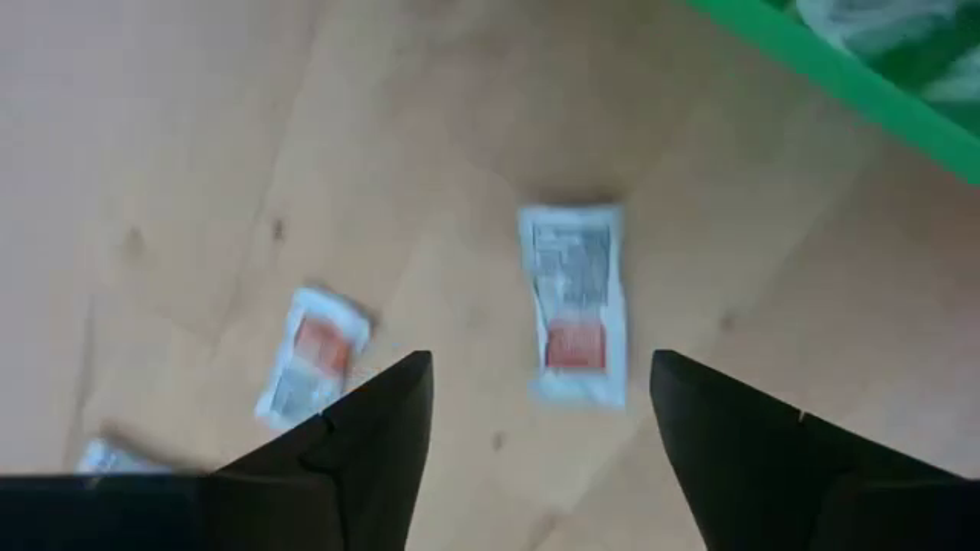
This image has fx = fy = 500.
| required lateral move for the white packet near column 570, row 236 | right |
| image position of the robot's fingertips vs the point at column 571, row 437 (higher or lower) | higher |
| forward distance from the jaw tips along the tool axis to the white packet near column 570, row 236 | 0.04 m |
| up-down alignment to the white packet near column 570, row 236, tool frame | up: 0.02 m |
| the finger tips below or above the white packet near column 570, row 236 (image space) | below |
